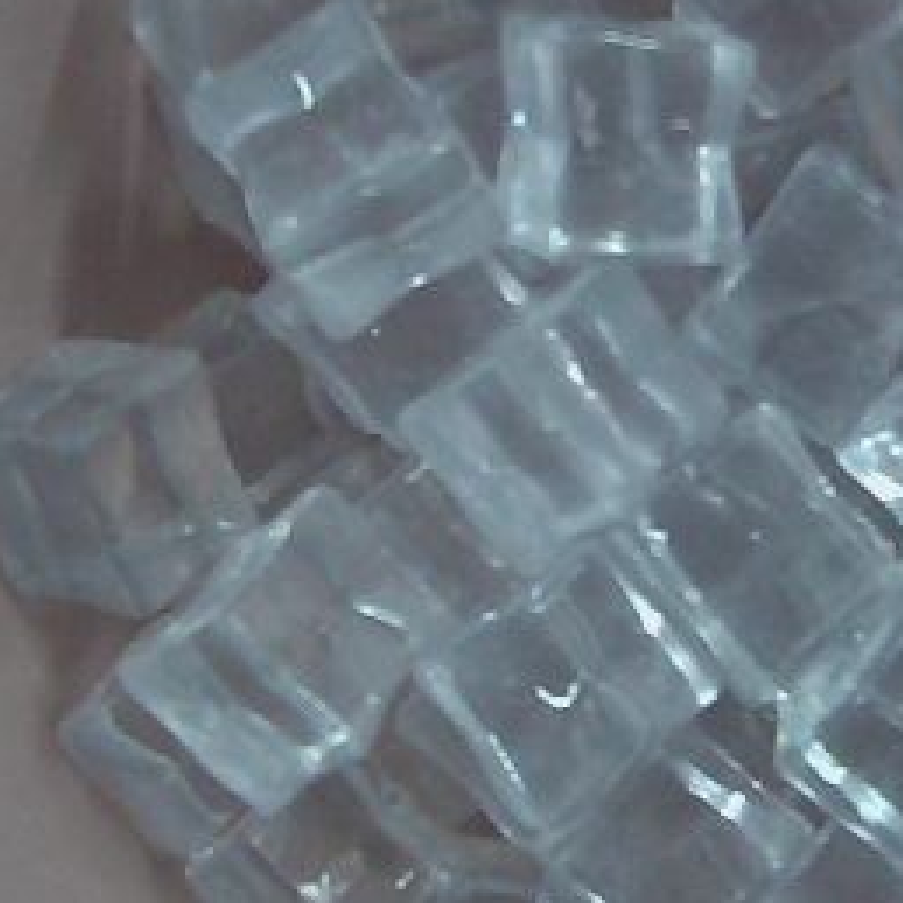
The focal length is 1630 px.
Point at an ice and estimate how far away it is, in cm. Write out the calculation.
Pixel: (96, 467)
Endpoints: (50, 352), (164, 603)
Span in pixels = √((164 - 50)² + (603 - 352)²) = 276 px
Real span ≈ 3.0 cm
Depth = focal length × real span / span in pixels = 1630 × 3.0 / 276 = 17.7 cm
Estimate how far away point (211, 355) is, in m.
0.18
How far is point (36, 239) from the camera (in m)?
0.17
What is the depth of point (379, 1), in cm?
16.6
